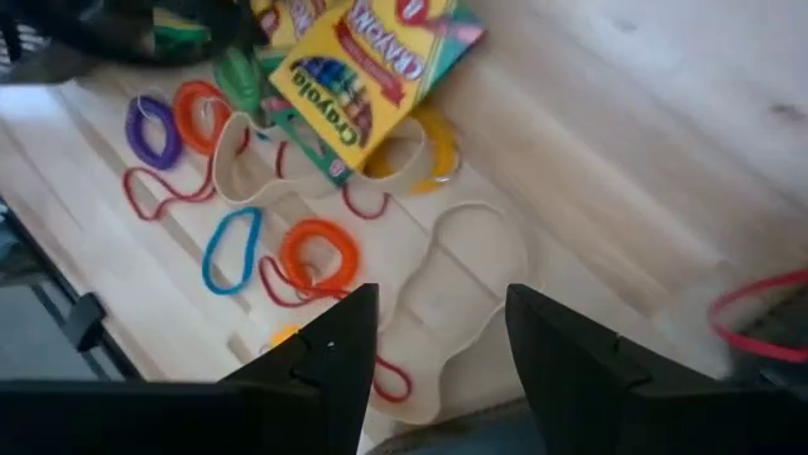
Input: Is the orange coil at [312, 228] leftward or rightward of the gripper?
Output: Left
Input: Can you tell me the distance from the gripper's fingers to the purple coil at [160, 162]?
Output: 0.279 m
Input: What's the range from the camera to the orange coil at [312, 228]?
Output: 0.259 m
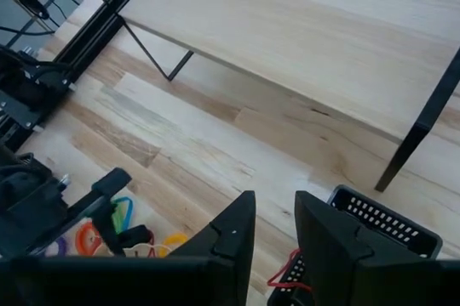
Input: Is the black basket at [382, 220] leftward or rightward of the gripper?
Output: Right
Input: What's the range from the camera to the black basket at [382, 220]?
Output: 0.309 m
